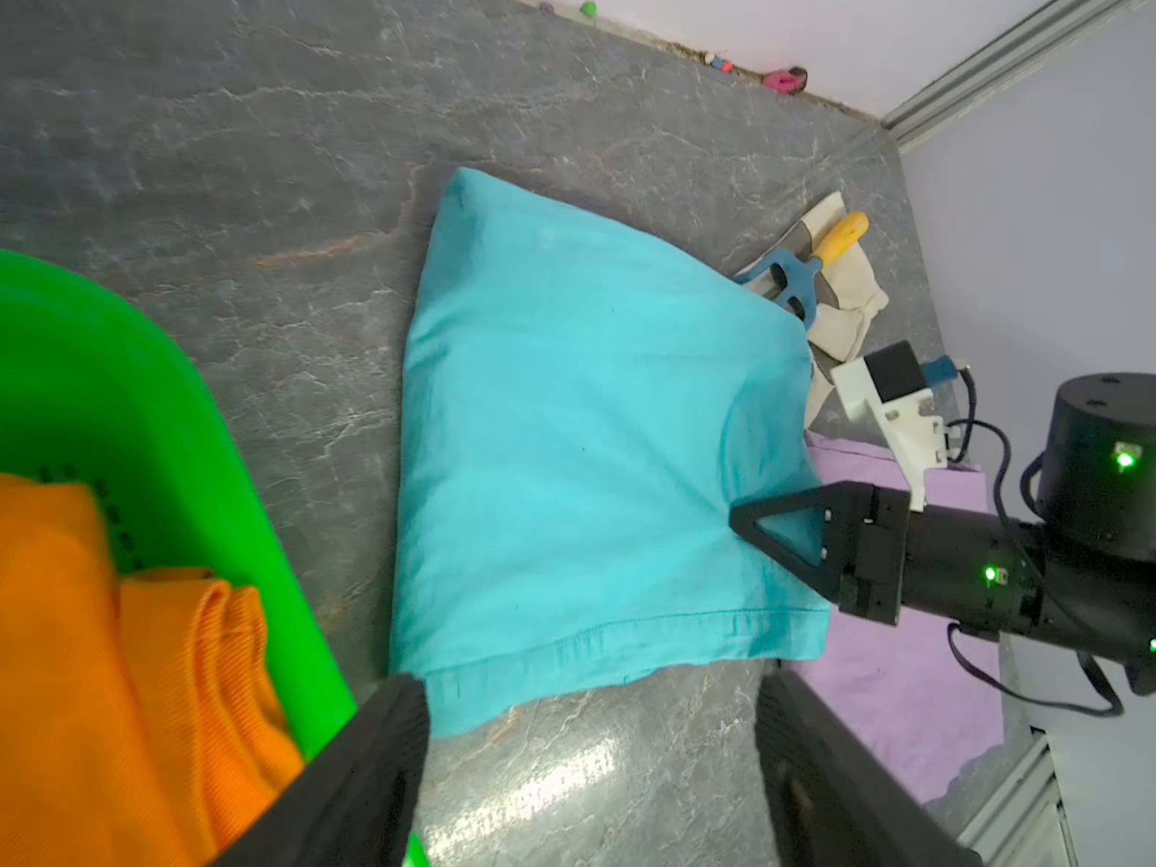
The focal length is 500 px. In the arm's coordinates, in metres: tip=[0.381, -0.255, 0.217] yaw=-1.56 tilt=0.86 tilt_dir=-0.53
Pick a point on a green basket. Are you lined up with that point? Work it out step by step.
Green basket: at (21, 376)
Going straight down, the gripper lands at: (395, 605)
Offset right in the image: about -0.128 m
Offset up in the image: about 0.076 m
Image right, in the arm's axes = (cos(yaw), sin(yaw)) = (cos(-1.56), sin(-1.56)) = (0.011, -1.000)
Image up, in the arm's axes = (-sin(yaw), cos(yaw)) = (1.000, 0.011)
Move = offset right * image right + offset up * image up = -0.128 * (0.011, -1.000) + 0.076 * (1.000, 0.011) = (0.075, 0.129) m
Goal = tip + move = (0.381, -0.255) + (0.075, 0.129) = (0.456, -0.126) m
Length of the move = sqrt(0.075^2 + 0.129^2) = 0.149 m
Lined up (within 0.02 m)? 0.149 >= 0.02, so no
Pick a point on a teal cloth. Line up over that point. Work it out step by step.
Teal cloth: at (610, 379)
Going straight down, the gripper lands at: (395, 605)
Offset right in the image: about 0.111 m
Offset up in the image: about 0.119 m
Image right, in the arm's axes = (cos(yaw), sin(yaw)) = (cos(-1.56), sin(-1.56)) = (0.011, -1.000)
Image up, in the arm's axes = (-sin(yaw), cos(yaw)) = (1.000, 0.011)
Move = offset right * image right + offset up * image up = 0.111 * (0.011, -1.000) + 0.119 * (1.000, 0.011) = (0.120, -0.110) m
Goal = tip + move = (0.381, -0.255) + (0.120, -0.110) = (0.501, -0.365) m
Length of the move = sqrt(0.120^2 + (-0.110)^2) = 0.163 m
Lined up before moving (within 0.02 m)? 0.163 >= 0.02, so no
